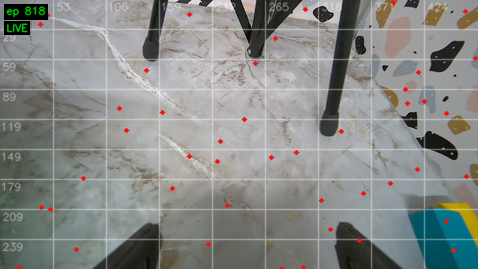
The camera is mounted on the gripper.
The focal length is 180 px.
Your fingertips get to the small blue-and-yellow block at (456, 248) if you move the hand 15.3 cm right, 4.8 cm down and 2.3 cm forward.
